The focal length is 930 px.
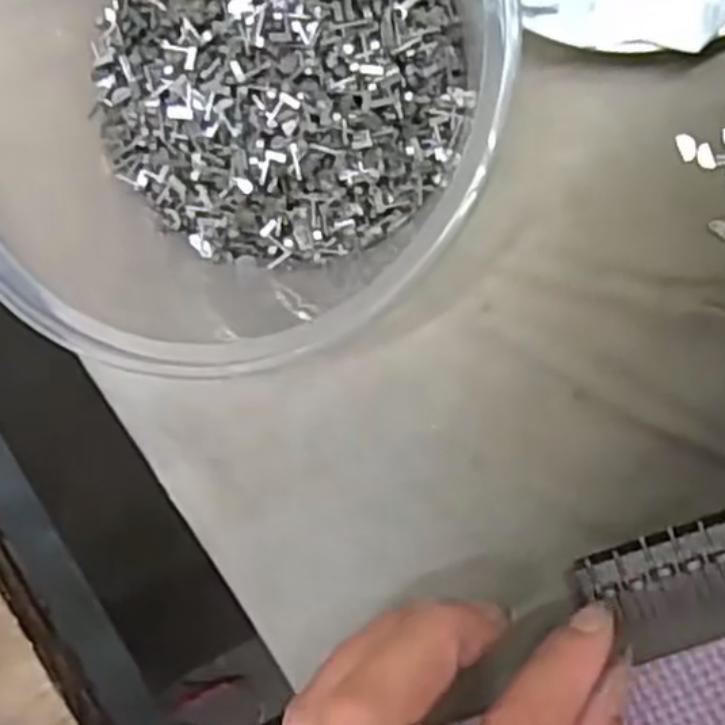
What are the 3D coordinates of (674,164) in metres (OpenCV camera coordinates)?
(0.083, -0.052, 0.240)

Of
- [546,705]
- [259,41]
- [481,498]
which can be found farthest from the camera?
[481,498]

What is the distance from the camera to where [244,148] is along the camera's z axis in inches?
9.89

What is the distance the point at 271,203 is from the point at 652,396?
0.12 meters

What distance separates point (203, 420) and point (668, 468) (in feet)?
0.46

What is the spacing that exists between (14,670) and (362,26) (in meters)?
0.21

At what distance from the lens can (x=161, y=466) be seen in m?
0.30

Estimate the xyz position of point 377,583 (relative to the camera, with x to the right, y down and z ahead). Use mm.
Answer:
(5, 64, 276)

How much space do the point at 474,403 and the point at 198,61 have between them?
120 mm

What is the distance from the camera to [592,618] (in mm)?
232

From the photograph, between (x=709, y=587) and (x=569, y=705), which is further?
(x=709, y=587)

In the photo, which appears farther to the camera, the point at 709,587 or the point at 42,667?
the point at 42,667

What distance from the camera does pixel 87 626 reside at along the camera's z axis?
0.33 m

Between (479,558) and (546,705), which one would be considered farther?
(479,558)

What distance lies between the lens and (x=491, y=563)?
26.9 cm

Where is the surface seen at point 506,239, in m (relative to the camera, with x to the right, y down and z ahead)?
(0.040, -0.034, 0.254)

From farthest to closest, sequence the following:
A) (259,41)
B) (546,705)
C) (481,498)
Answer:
(481,498) → (259,41) → (546,705)

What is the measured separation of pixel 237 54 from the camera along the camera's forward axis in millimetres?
242

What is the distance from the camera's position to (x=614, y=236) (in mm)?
245

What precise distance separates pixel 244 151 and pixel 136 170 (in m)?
0.03

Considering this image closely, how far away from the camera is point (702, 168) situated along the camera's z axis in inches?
9.38

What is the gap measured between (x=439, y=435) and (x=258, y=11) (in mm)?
126

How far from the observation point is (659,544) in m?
0.25
